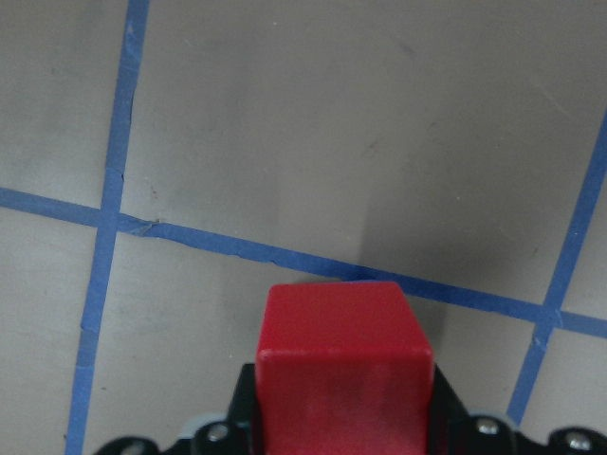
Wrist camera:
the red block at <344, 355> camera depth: 12.3cm.
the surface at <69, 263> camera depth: 23.1cm.
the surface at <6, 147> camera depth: 22.1cm.
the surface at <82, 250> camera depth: 23.0cm.
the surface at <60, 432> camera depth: 24.8cm.
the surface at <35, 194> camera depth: 22.5cm.
